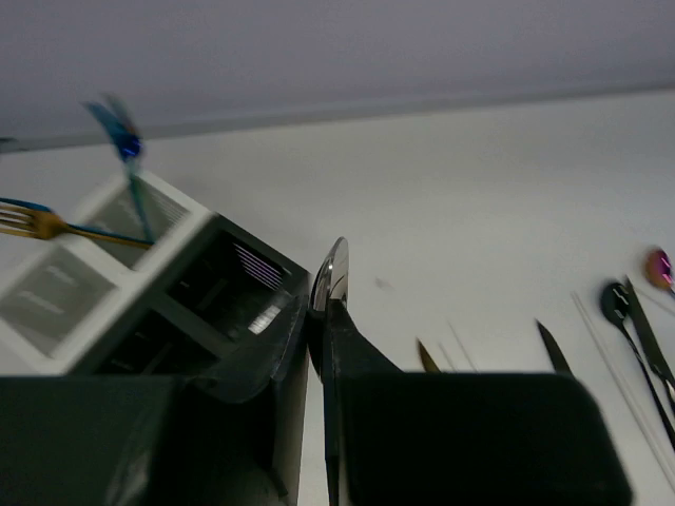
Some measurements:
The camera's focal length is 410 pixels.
What depth does the camera see the point at (35, 174) at, in mm?
About 547 millimetres
Depth estimate for the point at (320, 465), please. In mm, please.
About 410 millimetres
Is the gap between the camera and the point at (598, 359) smaller than 300 millimetres? Return a boolean.
False
depth check: the point at (402, 49) vs the point at (333, 362), which is farther
The point at (402, 49)
What is the true 3D distance from the point at (654, 299) to the point at (320, 465), in mm?
About 443 millimetres
